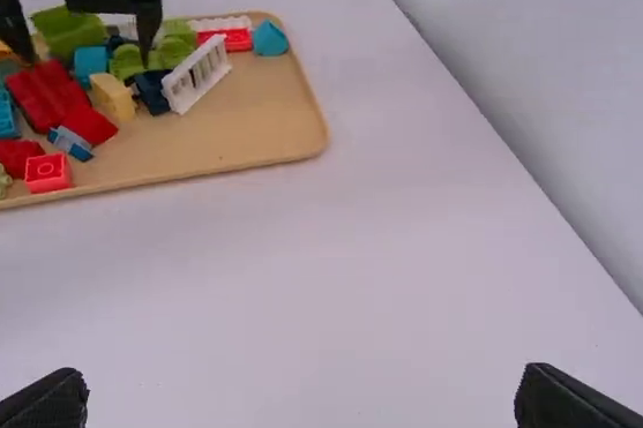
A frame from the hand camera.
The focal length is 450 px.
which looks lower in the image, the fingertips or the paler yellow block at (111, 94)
The fingertips are lower in the image.
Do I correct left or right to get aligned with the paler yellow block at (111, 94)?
It's left for the paler yellow block at (111, 94).
